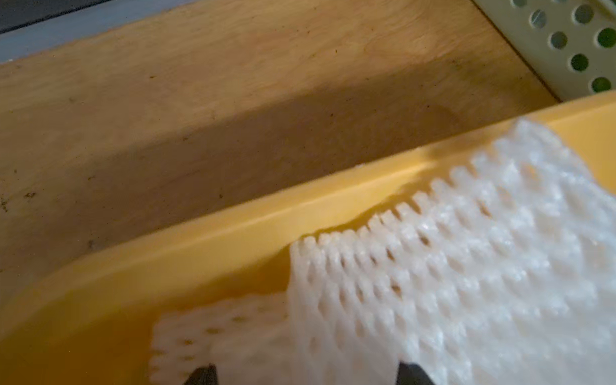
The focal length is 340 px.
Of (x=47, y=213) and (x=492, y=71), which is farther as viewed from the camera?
(x=492, y=71)

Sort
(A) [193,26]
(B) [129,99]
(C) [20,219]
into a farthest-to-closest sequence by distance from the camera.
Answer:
(A) [193,26], (B) [129,99], (C) [20,219]

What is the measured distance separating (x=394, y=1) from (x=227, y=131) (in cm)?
12.8

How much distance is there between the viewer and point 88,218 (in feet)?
0.458

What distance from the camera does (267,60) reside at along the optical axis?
18.0cm

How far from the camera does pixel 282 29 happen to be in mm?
189

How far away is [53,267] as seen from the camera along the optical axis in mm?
131

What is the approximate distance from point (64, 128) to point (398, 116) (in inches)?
6.33

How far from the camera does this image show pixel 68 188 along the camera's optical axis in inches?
5.63

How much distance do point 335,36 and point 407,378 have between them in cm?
16.5

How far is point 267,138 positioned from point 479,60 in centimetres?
12.9

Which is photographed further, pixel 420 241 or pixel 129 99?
pixel 129 99

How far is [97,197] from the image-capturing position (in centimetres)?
14.3

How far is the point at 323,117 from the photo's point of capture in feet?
0.562

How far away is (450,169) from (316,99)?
0.091 m

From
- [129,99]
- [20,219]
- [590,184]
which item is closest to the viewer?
[590,184]

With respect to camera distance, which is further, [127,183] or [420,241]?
[127,183]

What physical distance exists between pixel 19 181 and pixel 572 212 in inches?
7.85

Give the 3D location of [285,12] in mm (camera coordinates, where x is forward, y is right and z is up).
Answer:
(193, -13, 97)

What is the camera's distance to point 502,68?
0.638 feet

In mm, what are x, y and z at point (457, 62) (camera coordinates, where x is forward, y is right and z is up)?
(192, 84, 69)

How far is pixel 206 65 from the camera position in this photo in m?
0.175

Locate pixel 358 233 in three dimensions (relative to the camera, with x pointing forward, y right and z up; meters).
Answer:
(0.101, 0.015, -0.011)
